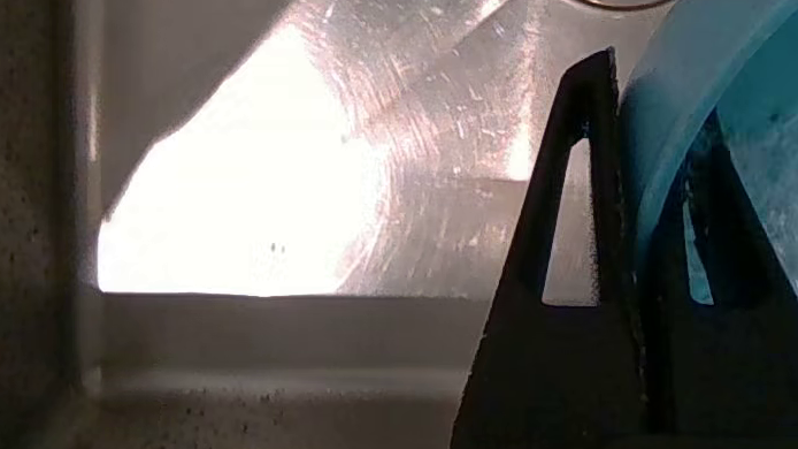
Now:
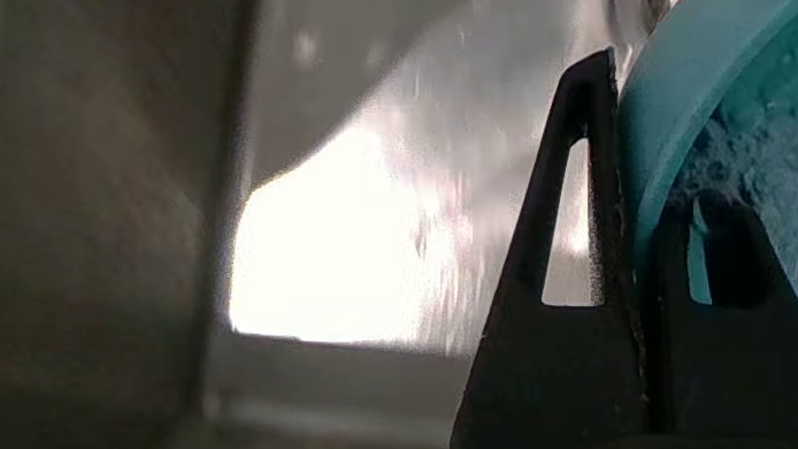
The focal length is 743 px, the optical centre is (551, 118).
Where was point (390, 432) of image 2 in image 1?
[305, 386]
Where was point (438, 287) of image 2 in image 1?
[342, 227]
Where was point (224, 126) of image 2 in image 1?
[54, 63]
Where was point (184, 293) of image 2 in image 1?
[29, 266]
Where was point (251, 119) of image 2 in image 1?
[88, 52]
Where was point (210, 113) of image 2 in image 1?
[25, 51]
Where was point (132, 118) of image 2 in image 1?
out of view
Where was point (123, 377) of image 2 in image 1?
out of view
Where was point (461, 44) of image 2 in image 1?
out of view
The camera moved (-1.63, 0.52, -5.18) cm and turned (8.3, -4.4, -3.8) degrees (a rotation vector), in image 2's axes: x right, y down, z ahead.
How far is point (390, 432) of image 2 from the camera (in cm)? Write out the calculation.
In image 1: (305, 386)
Lens distortion: small
Without the rotation = (305, 386) rotated by (-8.3, 4.4, 3.8) degrees = (332, 491)
Disparity in y = 491 − 432 = 59 px
Pixels from centre = 491 − 118 = 373 px
Depth = (focal length × move down − pixels from centre × move ahead) ÷ disparity = (743 × 0.52 − 373 × (-5.18)) ÷ 59 = (386.36 − (-1932.14)) ÷ 59 = 2318.5 ÷ 59 = 39.3 cm
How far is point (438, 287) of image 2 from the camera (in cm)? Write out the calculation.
In image 1: (342, 227)
Lens distortion: small
Without the rotation = (342, 227) rotated by (-8.3, 4.4, 3.8) degrees = (387, 324)
Disparity in x = 387 − 438 = -51 px
Pixels from centre = 387 − 551 = -164 px
Depth = (focal length × move right − pixels from centre × move ahead) ÷ disparity = (743 × (-1.63) − (-164) × (-5.18)) ÷ (-51) = (-1211.09 − 849.52) ÷ (-51) = -2060.61 ÷ (-51) = 40.4 cm
